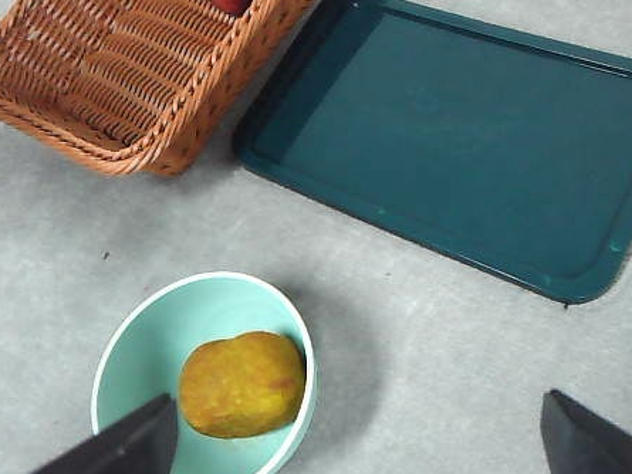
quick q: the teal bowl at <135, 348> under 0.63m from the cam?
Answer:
yes
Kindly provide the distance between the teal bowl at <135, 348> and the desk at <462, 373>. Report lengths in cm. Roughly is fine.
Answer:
~18cm
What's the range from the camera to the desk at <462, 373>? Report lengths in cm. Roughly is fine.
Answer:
~34cm
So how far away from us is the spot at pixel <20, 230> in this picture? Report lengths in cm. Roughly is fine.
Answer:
~48cm
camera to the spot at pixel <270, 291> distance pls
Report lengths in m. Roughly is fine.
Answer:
~0.34m
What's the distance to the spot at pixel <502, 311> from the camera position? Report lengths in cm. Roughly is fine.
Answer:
~35cm
